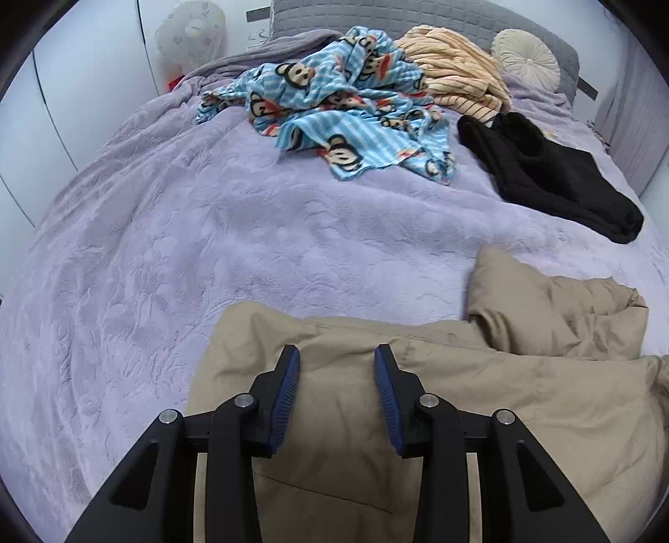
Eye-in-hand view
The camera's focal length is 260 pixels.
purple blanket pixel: (209,234)
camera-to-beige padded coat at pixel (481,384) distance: 109 mm
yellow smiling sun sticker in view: no
